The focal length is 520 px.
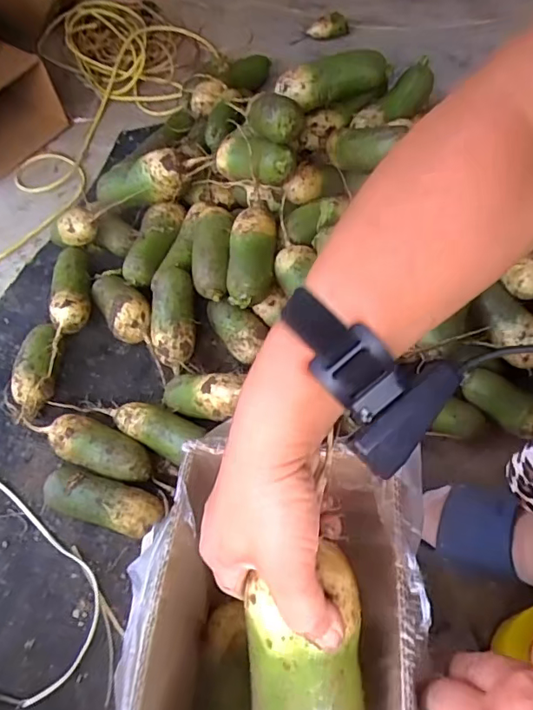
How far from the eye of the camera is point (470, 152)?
0.226 meters

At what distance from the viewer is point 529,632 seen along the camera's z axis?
21.99 inches

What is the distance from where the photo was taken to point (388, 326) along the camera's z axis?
0.855 feet

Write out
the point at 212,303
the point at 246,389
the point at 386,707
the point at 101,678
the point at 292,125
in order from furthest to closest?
1. the point at 212,303
2. the point at 292,125
3. the point at 101,678
4. the point at 386,707
5. the point at 246,389

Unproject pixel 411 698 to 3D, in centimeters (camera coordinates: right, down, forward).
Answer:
(7.7, 18.2, 27.7)

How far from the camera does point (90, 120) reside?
1.065 m

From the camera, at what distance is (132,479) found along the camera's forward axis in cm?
67.3

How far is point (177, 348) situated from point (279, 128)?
1.073 ft

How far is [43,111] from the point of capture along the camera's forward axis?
3.316 feet

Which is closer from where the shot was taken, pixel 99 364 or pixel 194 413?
pixel 194 413

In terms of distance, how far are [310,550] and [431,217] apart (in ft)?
0.564

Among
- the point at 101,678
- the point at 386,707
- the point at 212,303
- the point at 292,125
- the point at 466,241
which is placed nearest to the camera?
the point at 466,241

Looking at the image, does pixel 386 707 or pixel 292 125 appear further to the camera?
pixel 292 125

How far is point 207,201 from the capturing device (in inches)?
34.40

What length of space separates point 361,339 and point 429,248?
0.173ft

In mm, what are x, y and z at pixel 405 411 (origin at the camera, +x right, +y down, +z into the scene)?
(75, 31, 282)

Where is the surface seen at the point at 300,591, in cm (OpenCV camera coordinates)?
(1.7, 11.9, 26.2)

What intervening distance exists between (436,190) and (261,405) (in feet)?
0.420

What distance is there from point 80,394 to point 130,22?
35.25 inches

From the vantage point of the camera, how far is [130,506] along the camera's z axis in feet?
2.070

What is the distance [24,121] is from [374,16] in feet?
2.322

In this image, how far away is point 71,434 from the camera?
0.680 meters

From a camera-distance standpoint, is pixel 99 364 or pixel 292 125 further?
pixel 99 364
